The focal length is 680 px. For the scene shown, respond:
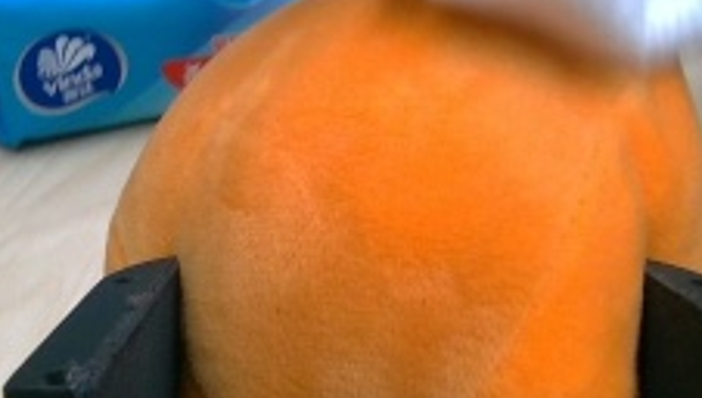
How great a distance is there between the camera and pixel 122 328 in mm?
73

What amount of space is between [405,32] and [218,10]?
0.172 m

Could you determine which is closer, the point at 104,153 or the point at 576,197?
the point at 576,197

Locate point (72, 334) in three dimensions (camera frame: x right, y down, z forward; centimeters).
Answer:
(-3.0, 1.5, 7.1)

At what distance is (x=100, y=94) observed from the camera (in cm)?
24.1

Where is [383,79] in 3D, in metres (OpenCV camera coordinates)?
(0.004, -0.014, 0.080)

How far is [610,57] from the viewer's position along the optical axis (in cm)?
8.8

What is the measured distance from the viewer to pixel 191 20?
239mm

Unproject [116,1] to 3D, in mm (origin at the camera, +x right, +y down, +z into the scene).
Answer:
(-77, -64, 227)

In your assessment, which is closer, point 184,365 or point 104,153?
point 184,365

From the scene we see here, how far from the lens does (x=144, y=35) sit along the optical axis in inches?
9.27

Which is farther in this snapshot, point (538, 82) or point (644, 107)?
point (644, 107)

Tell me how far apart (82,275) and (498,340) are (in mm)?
172

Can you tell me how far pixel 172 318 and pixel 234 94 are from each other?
0.030 meters

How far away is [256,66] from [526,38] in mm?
34

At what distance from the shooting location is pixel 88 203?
0.232 metres

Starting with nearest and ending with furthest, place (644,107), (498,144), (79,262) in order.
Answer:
(498,144)
(644,107)
(79,262)

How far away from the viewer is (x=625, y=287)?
0.265ft

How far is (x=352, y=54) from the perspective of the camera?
8.3 cm

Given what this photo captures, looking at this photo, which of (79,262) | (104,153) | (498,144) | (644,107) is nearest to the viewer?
(498,144)

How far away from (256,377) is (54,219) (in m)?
0.173

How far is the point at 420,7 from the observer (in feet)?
0.282
